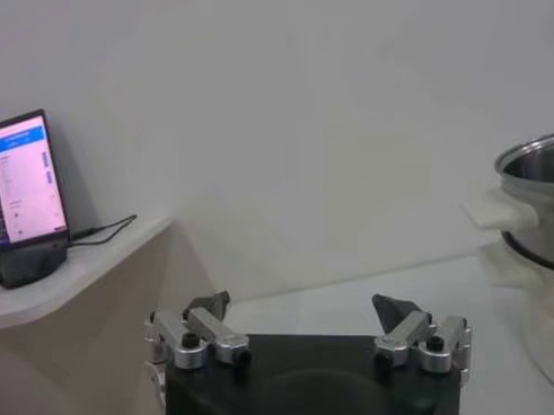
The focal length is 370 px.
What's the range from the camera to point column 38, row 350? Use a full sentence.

The z-distance from the camera to point column 38, row 350 is 842 mm.

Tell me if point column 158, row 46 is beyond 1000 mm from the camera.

No.

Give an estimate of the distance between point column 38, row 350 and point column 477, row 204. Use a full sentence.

Taking depth into account, point column 38, row 350 and point column 477, row 204 are 936 mm apart.

